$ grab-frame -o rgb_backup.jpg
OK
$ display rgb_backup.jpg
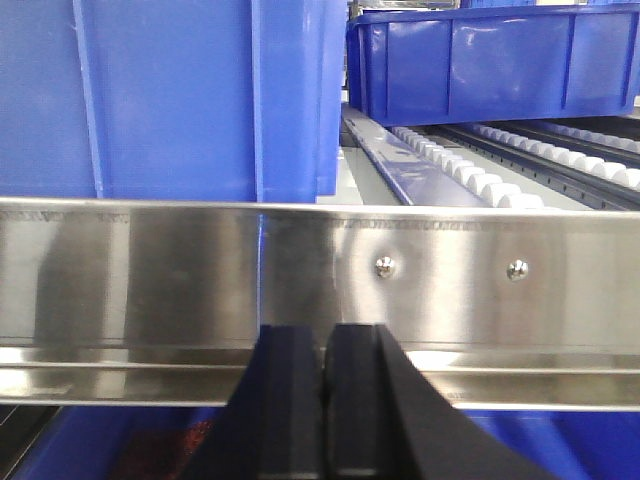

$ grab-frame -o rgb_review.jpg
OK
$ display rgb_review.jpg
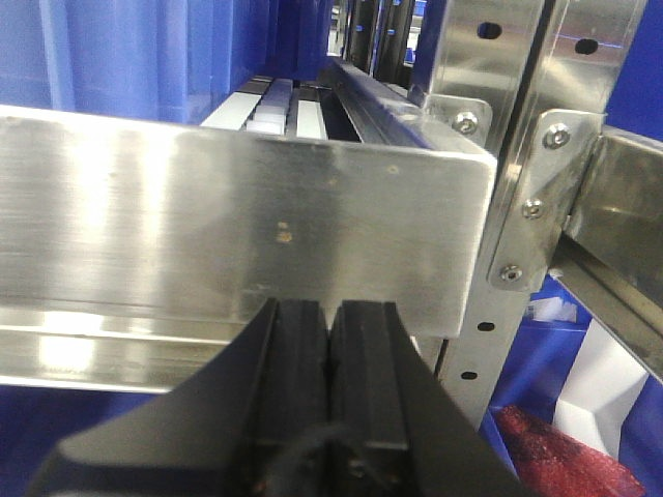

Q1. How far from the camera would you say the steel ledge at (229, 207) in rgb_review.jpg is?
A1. In camera coordinates, the steel ledge at (229, 207) in rgb_review.jpg has a depth of 17.5 centimetres.

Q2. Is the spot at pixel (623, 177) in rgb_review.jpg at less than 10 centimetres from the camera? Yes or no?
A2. No.

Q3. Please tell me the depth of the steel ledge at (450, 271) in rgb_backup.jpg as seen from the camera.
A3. The depth of the steel ledge at (450, 271) in rgb_backup.jpg is 21.5 centimetres.

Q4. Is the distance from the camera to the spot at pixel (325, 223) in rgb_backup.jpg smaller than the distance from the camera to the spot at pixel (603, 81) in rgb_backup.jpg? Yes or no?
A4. Yes.

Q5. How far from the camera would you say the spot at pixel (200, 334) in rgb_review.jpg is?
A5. The depth at the spot at pixel (200, 334) in rgb_review.jpg is 18.6 centimetres.

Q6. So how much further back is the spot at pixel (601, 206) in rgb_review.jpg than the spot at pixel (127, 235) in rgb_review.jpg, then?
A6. Subtracting the depth of the spot at pixel (127, 235) in rgb_review.jpg from that of the spot at pixel (601, 206) in rgb_review.jpg gives 11.6 centimetres.

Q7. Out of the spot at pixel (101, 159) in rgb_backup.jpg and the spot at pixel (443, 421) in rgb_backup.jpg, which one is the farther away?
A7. Ranking the spot at pixel (101, 159) in rgb_backup.jpg and the spot at pixel (443, 421) in rgb_backup.jpg by depth, the farther comes out as the spot at pixel (101, 159) in rgb_backup.jpg.

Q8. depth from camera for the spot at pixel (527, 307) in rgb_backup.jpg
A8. The depth at the spot at pixel (527, 307) in rgb_backup.jpg is 21.8 centimetres.

